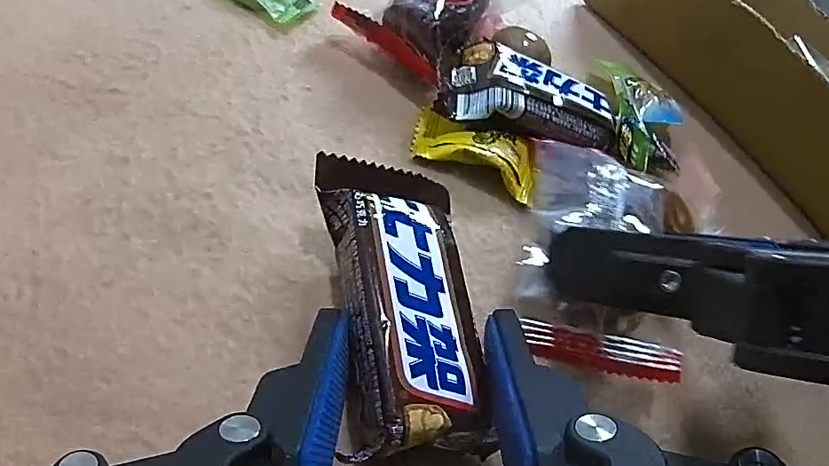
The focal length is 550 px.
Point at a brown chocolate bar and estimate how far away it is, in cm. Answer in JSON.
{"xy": [420, 385], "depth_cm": 10.2}
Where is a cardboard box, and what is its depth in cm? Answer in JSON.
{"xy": [711, 12], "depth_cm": 22.8}
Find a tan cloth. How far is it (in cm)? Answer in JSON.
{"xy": [40, 229], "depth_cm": 11.7}
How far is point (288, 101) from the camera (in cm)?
17.2
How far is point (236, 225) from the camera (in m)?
0.139
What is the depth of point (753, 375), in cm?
16.0
